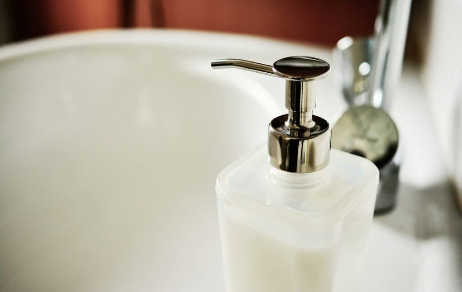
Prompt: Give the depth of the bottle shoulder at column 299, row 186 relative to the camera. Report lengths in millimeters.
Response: 349 mm

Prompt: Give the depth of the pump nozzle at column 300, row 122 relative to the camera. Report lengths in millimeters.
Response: 340 mm

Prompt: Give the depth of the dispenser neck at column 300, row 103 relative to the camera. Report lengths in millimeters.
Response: 332 mm

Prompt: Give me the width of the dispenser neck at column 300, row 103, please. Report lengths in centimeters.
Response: 1.5 cm

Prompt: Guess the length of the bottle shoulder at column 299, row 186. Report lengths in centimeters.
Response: 8.2 cm

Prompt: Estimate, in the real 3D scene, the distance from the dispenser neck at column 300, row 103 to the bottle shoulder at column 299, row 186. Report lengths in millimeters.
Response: 45 mm

